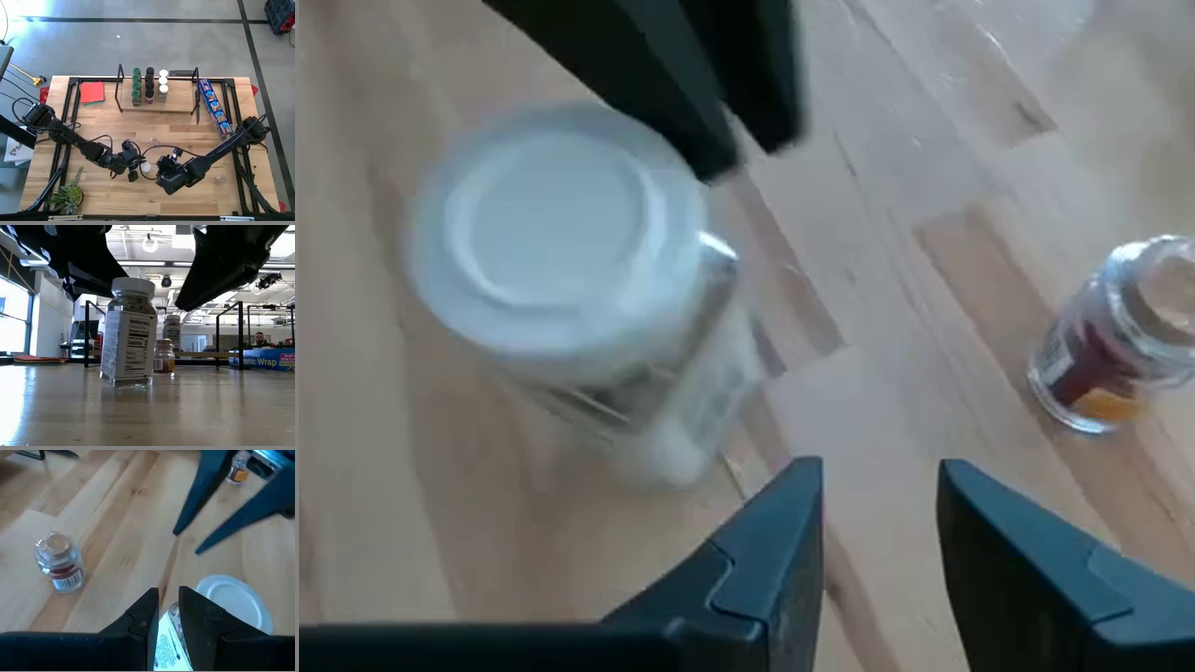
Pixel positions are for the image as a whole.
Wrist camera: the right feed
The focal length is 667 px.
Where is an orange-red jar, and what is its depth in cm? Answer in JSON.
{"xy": [1139, 334], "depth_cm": 17.6}
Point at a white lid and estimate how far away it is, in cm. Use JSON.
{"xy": [553, 226], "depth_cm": 9.8}
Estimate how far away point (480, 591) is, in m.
0.177
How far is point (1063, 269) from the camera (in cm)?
24.6
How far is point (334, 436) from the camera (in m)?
0.189
